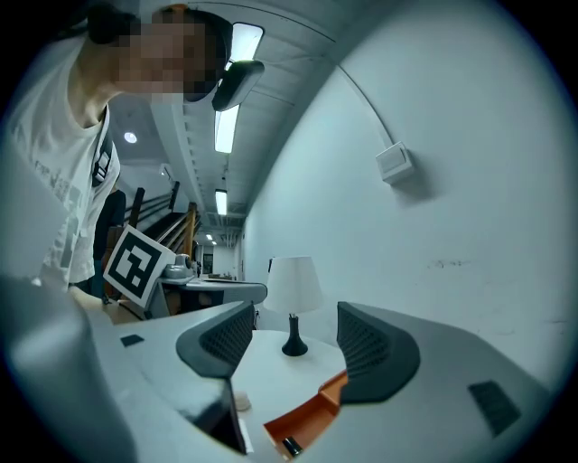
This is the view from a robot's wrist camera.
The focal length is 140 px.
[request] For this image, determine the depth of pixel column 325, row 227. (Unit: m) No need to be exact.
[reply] 0.59 m
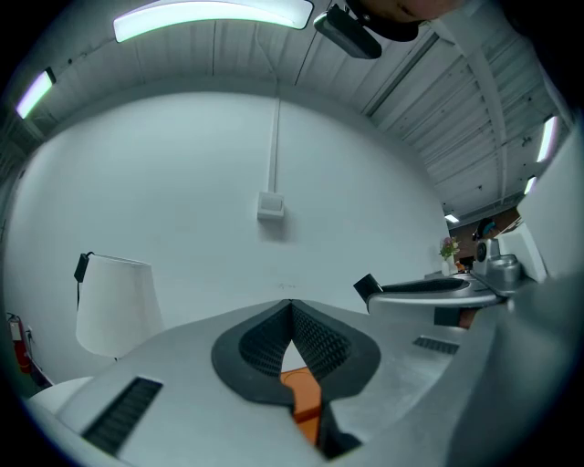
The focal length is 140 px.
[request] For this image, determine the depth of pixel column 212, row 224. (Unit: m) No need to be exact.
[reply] 0.41 m
